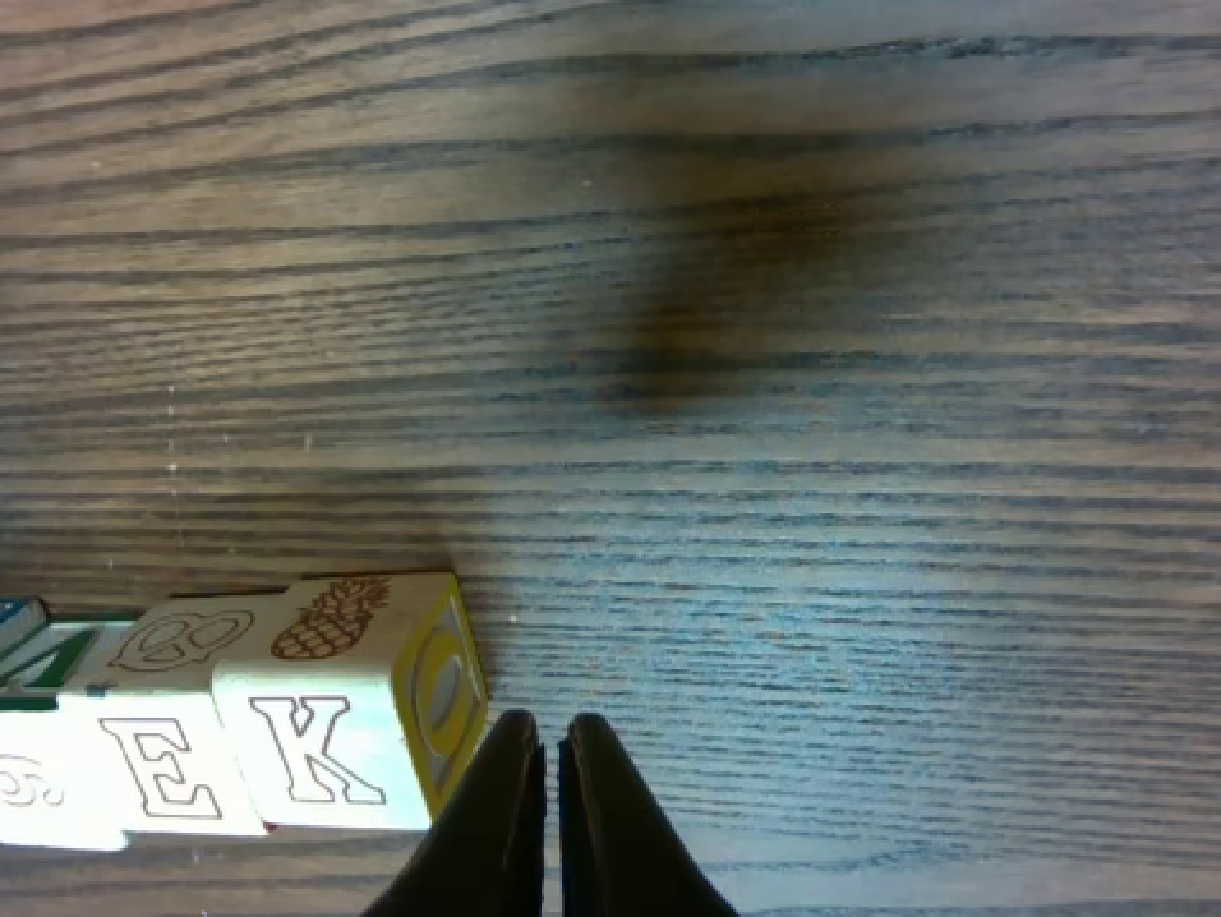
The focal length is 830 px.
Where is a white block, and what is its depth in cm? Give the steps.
Location: (47, 800)
Edge pixels: (26, 844), (35, 632)
Span in pixels = sqrt((35 - 26)^2 + (844 - 632)^2) = 212 px
Physical span: about 3.7 cm
Depth = focal length * physical span / span in pixels = 830 * 3.7 / 212 = 14.5 cm
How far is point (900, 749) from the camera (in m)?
0.136
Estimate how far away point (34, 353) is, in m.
0.144
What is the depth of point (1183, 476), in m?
0.111
